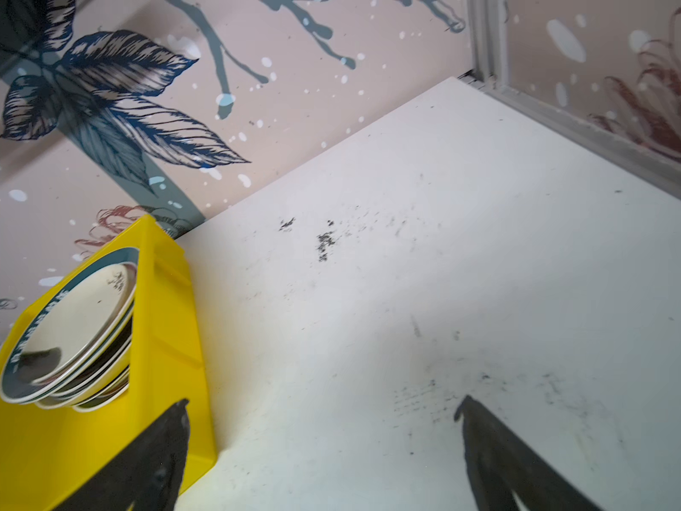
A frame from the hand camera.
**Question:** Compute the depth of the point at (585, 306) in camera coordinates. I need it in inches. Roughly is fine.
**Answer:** About 8 in

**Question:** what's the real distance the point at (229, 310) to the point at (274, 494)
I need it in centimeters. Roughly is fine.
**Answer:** About 21 cm

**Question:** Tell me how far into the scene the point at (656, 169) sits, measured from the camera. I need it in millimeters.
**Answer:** About 295 mm

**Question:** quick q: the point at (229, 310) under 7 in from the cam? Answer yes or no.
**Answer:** No

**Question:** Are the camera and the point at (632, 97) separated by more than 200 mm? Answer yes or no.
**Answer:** Yes

